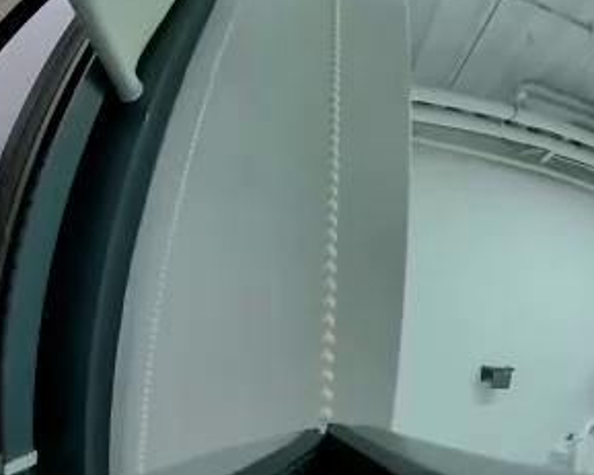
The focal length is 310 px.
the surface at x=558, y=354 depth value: 153.7 cm
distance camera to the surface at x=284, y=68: 30.0 cm
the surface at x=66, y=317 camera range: 19.6 cm
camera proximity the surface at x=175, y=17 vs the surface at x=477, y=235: the surface at x=175, y=17
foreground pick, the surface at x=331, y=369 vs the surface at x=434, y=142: the surface at x=331, y=369
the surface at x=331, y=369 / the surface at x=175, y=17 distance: 36.3 cm
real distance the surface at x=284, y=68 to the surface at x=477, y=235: 188.6 cm
